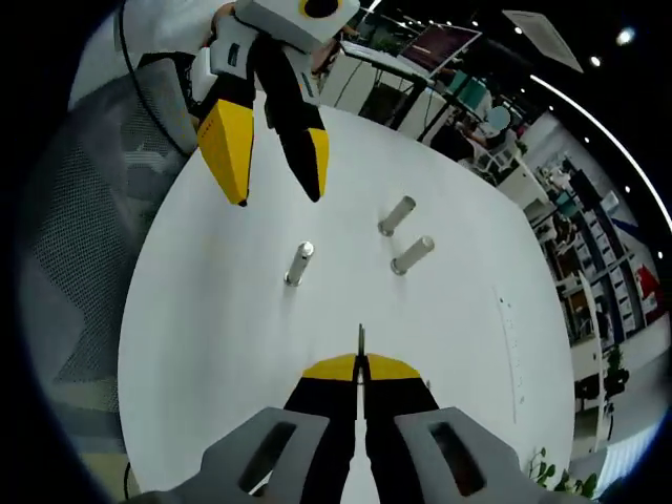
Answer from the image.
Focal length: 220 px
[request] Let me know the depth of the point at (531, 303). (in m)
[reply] Approx. 0.444 metres
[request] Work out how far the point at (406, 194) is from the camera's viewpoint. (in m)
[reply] Approx. 0.398 metres
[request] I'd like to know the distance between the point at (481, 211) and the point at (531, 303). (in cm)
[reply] Approx. 29.6 centimetres
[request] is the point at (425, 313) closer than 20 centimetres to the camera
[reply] No
